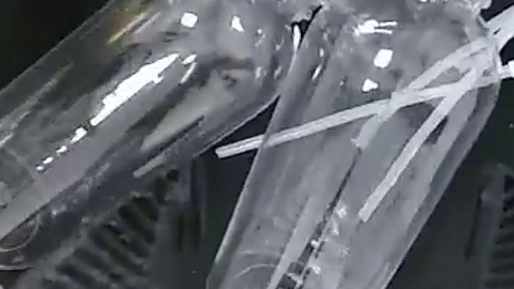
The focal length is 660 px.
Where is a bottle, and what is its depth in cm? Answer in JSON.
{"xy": [186, 54], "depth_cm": 16.2}
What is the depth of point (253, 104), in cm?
17.1
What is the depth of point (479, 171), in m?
0.175
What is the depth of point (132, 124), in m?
0.172
